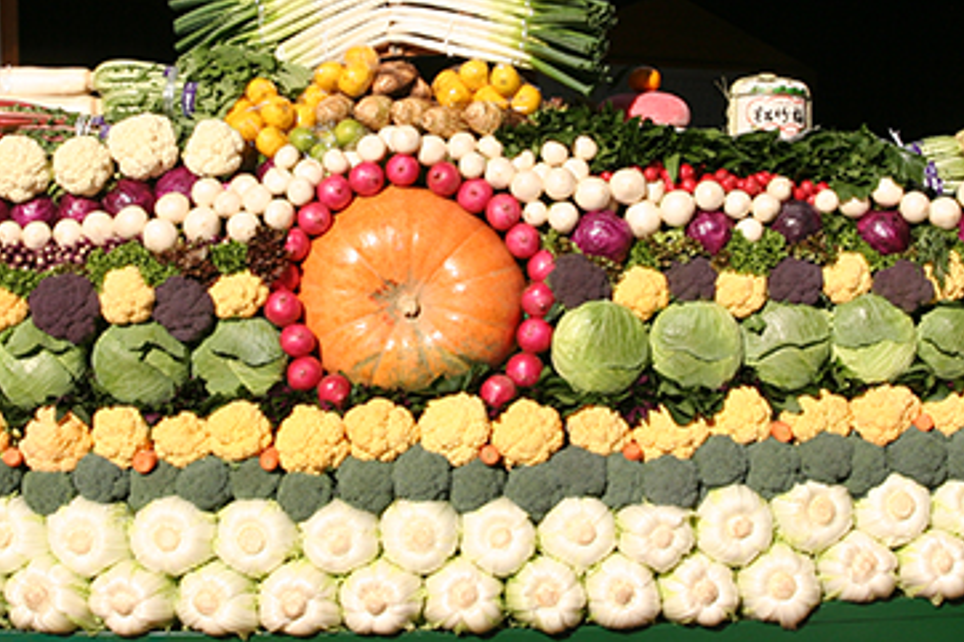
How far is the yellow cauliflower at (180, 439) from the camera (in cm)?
294.1
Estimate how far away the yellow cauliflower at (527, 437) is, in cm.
296.5
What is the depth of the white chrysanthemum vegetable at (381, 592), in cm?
288.7
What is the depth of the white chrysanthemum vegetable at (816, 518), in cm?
304.7
